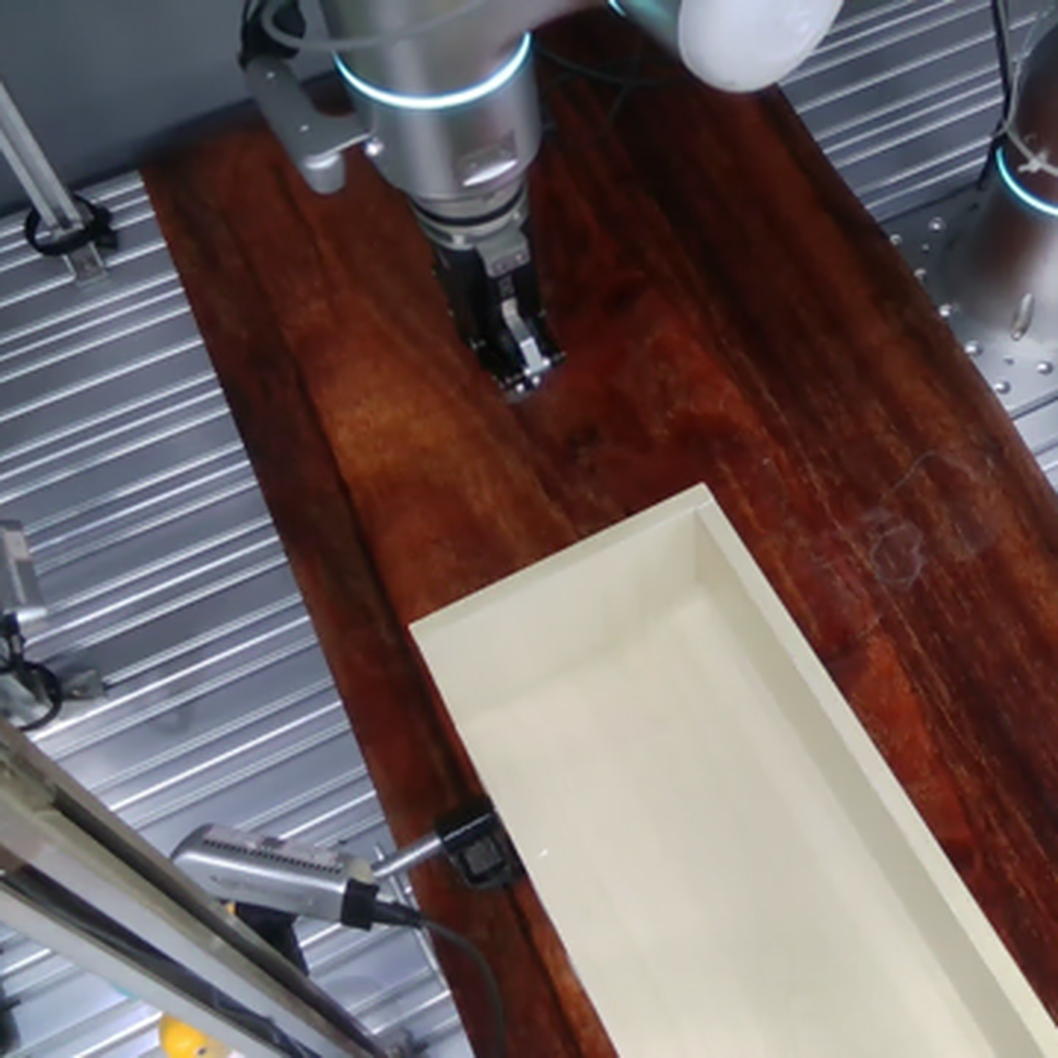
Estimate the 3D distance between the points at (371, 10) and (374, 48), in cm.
2.4
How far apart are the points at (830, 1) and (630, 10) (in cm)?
9.6
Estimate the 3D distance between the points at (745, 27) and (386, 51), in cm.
17.5
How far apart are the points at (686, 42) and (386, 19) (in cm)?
14.2
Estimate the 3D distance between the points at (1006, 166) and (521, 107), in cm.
50.3
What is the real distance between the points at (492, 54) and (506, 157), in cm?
7.0
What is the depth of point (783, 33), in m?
0.64
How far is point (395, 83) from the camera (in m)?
0.67
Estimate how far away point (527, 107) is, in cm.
73.0
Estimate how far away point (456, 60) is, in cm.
66.4
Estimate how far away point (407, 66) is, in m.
0.66
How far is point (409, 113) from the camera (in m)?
0.70
